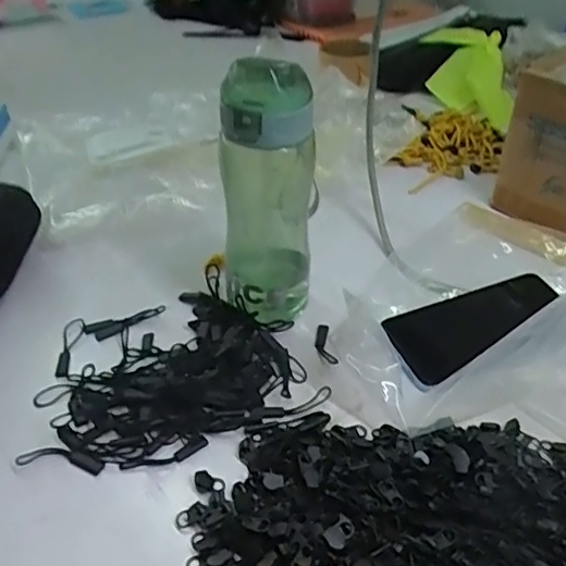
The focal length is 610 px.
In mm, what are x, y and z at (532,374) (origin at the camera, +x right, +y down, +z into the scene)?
(177, 65, 429)

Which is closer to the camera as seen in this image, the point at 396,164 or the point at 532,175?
the point at 532,175

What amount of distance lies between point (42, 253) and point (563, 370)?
1.523 feet

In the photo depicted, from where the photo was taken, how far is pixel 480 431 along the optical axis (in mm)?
422

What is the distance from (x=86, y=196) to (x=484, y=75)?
59.5 centimetres

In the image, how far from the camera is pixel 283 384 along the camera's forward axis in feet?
1.49

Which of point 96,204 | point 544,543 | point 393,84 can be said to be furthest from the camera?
point 393,84

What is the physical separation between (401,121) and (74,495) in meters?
0.52

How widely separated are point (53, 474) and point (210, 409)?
11.1 centimetres

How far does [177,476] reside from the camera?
1.319 ft

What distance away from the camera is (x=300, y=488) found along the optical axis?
14.93 inches

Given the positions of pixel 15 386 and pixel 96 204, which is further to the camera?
pixel 96 204

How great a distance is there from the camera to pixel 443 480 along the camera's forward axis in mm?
384

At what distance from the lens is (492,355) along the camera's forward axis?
0.44m

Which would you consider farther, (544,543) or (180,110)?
(180,110)

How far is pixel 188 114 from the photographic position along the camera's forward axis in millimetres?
788

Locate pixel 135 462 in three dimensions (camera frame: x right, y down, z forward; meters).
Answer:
(-0.099, 0.121, 0.409)

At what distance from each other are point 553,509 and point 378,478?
10.6 centimetres

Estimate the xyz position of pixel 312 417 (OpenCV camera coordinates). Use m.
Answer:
(0.021, 0.095, 0.429)

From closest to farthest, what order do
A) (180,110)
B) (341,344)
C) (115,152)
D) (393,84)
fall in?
1. (341,344)
2. (115,152)
3. (180,110)
4. (393,84)

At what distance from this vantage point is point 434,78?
0.89m

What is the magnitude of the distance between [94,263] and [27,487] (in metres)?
0.22

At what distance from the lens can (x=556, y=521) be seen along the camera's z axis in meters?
0.36
